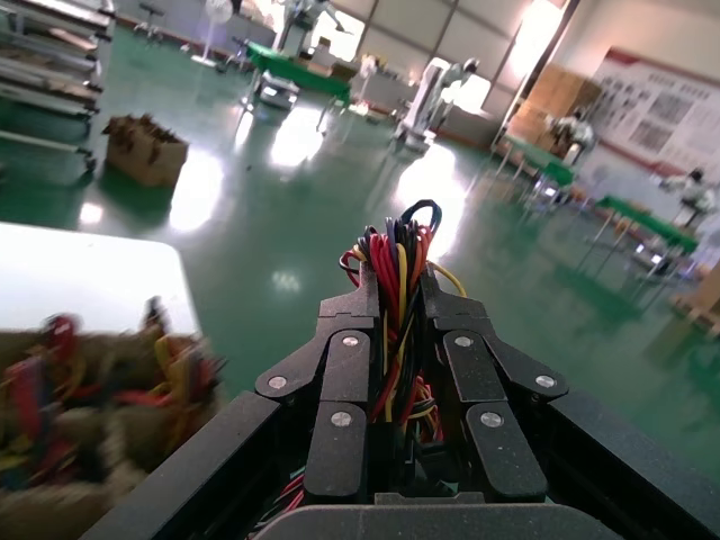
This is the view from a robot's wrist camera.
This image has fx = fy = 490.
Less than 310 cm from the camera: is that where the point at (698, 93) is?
Nope

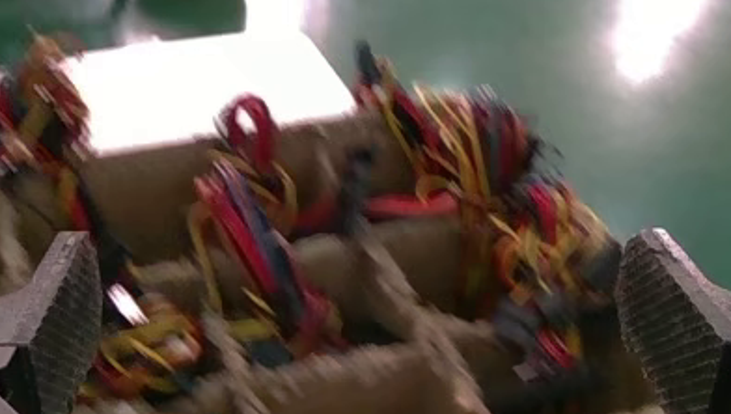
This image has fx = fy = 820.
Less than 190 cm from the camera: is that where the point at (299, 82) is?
Yep

